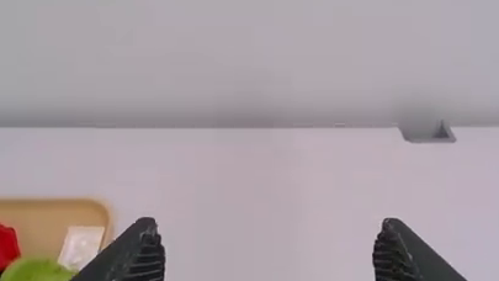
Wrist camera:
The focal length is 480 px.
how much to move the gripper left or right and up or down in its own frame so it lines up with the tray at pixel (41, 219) Left 0.215 m, down 0.259 m
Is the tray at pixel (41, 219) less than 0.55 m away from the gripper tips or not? Yes
